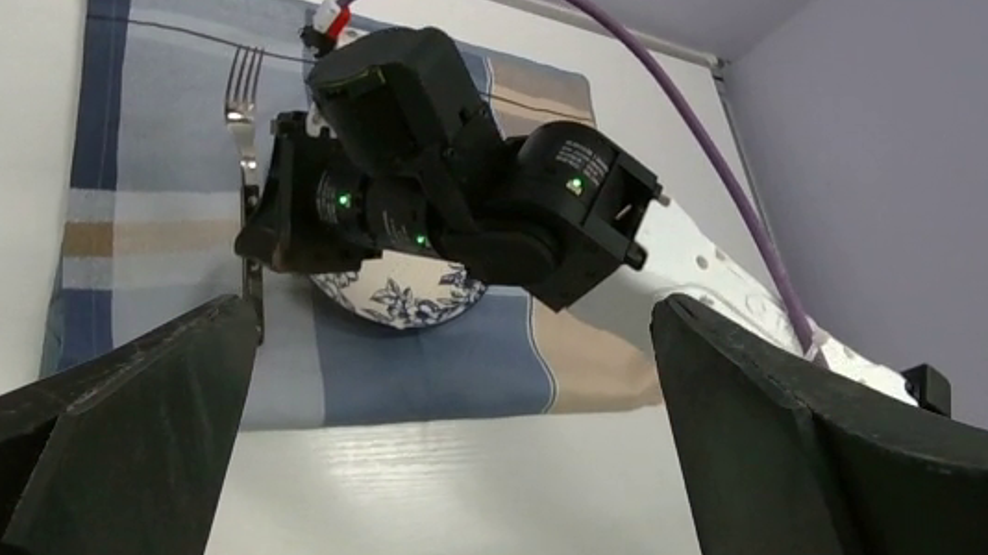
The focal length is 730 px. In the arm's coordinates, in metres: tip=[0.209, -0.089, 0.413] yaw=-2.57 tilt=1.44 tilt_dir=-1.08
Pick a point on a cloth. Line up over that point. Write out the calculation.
Cloth: pixel (150, 230)
Going straight down, the gripper lands at: (148, 528)
Gap right in the picture ≈ -0.040 m
Gap up in the picture ≈ 0.200 m
Picture right, in the arm's axes = (cos(yaw), sin(yaw)) = (cos(-2.57), sin(-2.57)) = (-0.841, -0.541)
Picture up, in the arm's axes = (-sin(yaw), cos(yaw)) = (0.541, -0.841)
Move = gap right × picture right + gap up × picture up = -0.040 × (-0.841, -0.541) + 0.200 × (0.541, -0.841) = (0.142, -0.147) m
Target = tip + move = (0.209, -0.089) + (0.142, -0.147) = (0.351, -0.236) m
Distance to move = √(0.142² + (-0.147)²) = 0.204 m
Lined up already (within 0.02 m)? 0.204 ≥ 0.02, so no
